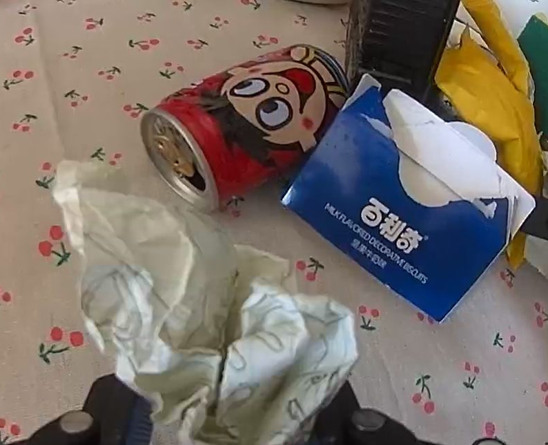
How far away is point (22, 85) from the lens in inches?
7.50

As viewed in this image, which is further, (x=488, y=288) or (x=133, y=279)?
(x=488, y=288)

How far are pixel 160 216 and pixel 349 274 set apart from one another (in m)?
0.120

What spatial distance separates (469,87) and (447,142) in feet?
0.103

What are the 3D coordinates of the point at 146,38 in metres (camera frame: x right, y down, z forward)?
(-0.073, -0.111, 0.230)

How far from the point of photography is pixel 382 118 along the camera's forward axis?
0.538 feet

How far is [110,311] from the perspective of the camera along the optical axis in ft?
0.269

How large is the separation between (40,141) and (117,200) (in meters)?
0.126

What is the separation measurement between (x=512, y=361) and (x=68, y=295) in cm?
20.8

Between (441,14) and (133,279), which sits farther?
(441,14)

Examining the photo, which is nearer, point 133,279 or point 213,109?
point 133,279

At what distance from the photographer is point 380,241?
0.170 metres

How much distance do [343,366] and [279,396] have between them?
1.6 cm

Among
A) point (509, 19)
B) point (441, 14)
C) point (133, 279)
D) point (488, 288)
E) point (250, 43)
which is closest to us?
point (133, 279)

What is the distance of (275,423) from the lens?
0.086 m

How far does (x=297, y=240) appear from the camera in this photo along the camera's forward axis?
188 millimetres

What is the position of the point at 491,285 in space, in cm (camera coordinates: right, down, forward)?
(11.4, 3.1, 19.8)

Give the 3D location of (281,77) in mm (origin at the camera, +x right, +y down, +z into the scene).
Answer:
(4, -59, 167)

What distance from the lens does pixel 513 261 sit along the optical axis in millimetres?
206

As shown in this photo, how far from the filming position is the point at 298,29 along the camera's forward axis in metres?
0.264

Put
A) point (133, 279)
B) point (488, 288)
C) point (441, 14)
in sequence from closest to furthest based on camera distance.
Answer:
point (133, 279)
point (441, 14)
point (488, 288)

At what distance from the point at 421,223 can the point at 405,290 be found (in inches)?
1.17

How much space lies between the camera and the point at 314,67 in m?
0.176
